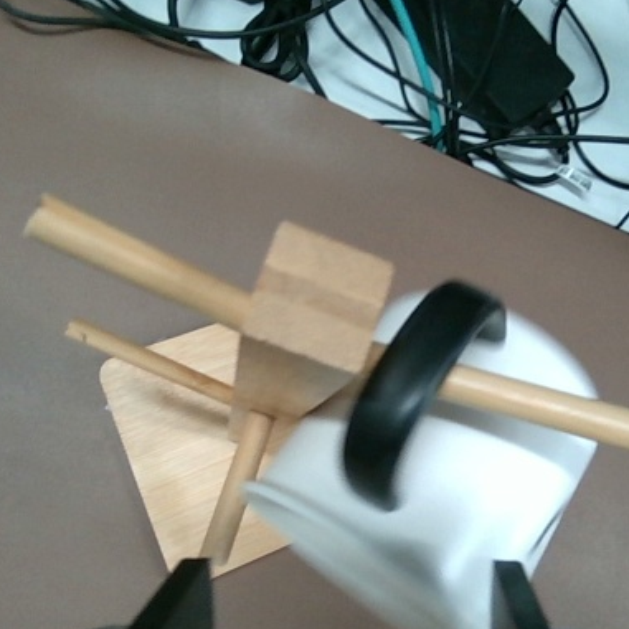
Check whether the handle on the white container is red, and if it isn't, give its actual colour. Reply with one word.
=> Black
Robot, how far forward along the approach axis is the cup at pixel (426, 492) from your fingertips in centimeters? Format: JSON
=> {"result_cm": 1}
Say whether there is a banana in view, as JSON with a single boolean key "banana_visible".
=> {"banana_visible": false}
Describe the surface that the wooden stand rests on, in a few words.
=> A plain brownish-grey tabletop
